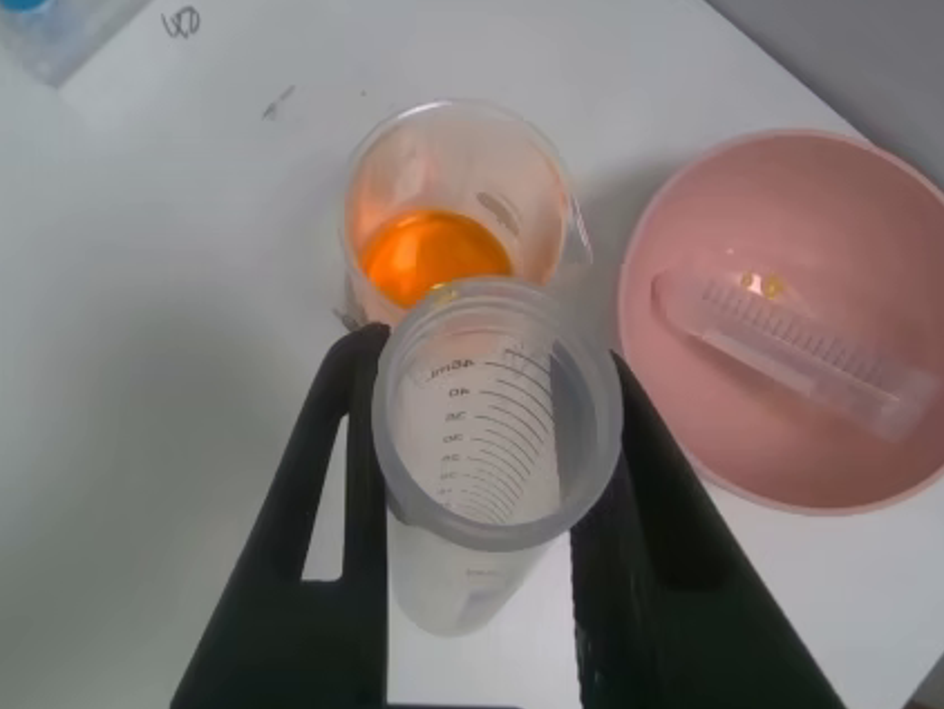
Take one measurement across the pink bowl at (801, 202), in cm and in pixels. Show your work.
Actual size ≈ 14.7 cm
Opposite edges: (708, 155), (921, 486)
Size in the image = √((921 − 708)² + (486 − 155)²) = 394 px
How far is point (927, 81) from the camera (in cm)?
32.1
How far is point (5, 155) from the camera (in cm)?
34.2
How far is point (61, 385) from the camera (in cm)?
32.8
